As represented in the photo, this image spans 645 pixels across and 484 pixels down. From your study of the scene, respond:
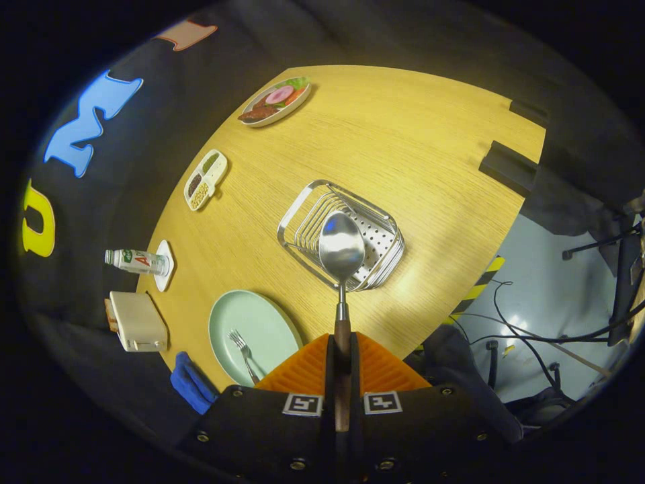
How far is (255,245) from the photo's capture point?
1.126 ft

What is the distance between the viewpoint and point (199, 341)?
37.5cm

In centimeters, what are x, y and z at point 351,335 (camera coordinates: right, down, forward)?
(1.7, 6.9, 12.9)

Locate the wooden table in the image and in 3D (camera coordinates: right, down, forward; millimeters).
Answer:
[379, 134], at (79, -183, 282)

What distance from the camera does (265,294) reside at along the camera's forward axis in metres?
0.31

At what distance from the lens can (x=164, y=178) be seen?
21.92 inches

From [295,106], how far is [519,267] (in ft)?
3.42

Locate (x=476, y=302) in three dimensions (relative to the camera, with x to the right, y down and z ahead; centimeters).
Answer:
(63.9, 28.6, 72.4)

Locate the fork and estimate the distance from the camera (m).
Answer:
(244,353), 0.294 m

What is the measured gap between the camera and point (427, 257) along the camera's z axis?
0.703 feet

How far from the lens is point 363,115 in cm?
30.8

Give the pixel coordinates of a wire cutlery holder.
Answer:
(379, 236)

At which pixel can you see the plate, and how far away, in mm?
(259, 323), 294 mm

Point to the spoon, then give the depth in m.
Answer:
(342,253), 0.155 m

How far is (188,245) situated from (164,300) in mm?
230

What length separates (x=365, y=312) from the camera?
0.23 m

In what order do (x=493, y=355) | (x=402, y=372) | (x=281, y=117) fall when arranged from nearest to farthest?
(x=402, y=372) → (x=281, y=117) → (x=493, y=355)

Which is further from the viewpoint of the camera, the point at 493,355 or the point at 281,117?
the point at 493,355

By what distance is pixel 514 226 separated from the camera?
0.70 meters

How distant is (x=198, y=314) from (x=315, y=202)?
1.171ft

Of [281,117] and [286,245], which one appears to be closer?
[286,245]

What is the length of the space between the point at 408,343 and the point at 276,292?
191 millimetres
